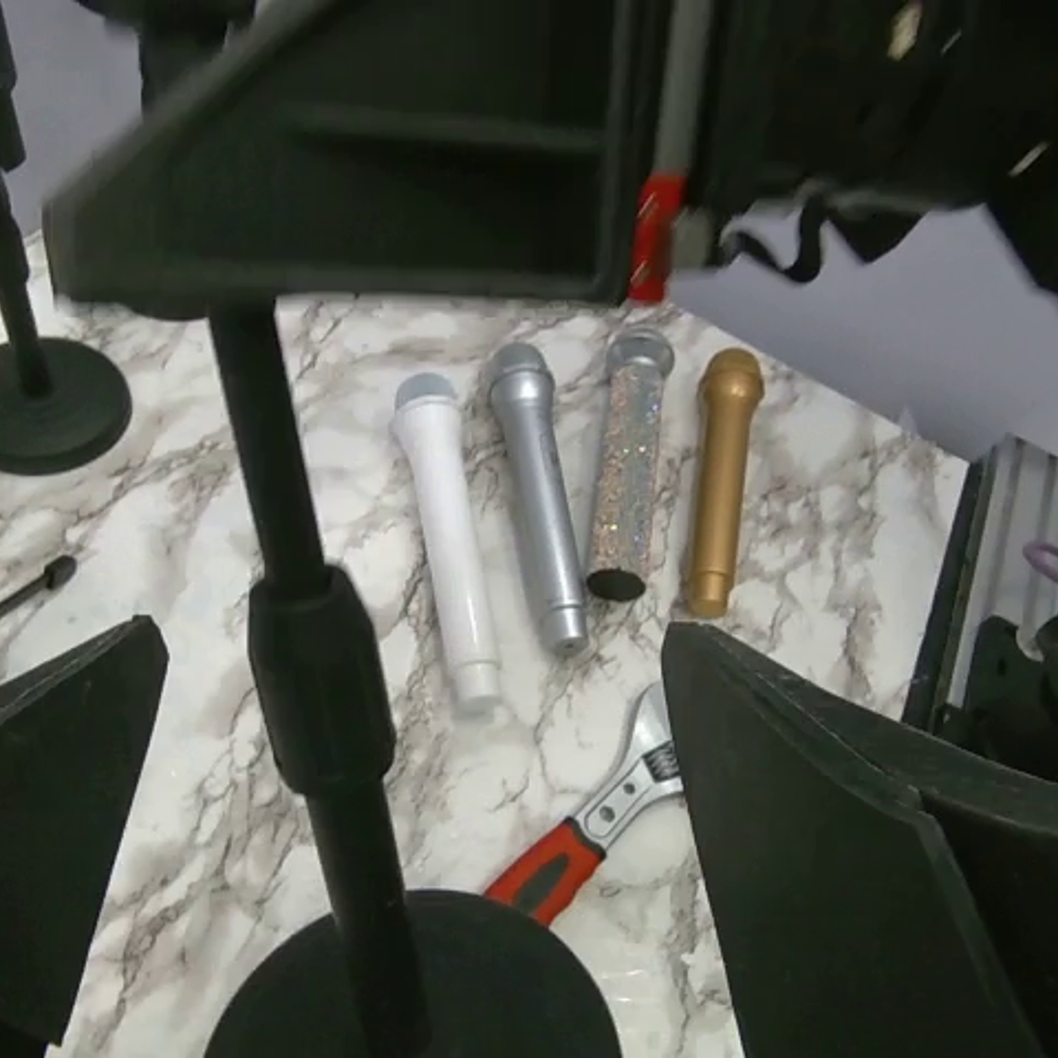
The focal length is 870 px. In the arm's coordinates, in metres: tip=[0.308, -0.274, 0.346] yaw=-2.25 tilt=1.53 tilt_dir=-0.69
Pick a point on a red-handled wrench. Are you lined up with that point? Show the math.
Red-handled wrench: pixel (596, 816)
Going straight down, the gripper lands at: (401, 710)
Error right in the picture ~ 0.139 m
Error up in the picture ~ 0.089 m, ignoring height (the point only appears below the landing spot because of the viewpoint)
Picture right, in the arm's axes = (cos(yaw), sin(yaw)) = (cos(-2.25), sin(-2.25)) = (-0.628, -0.778)
Picture up, in the arm's axes = (-sin(yaw), cos(yaw)) = (0.778, -0.628)
Move = error right * picture right + error up * picture up = 0.139 * (-0.628, -0.778) + 0.089 * (0.778, -0.628) = (-0.018, -0.164) m
New position = tip + move = (0.308, -0.274) + (-0.018, -0.164) = (0.290, -0.438) m
Distance to move = sqrt((-0.018)**2 + (-0.164)**2) = 0.165 m
Lined up (within 0.02 m)? 0.165 >= 0.02, so no
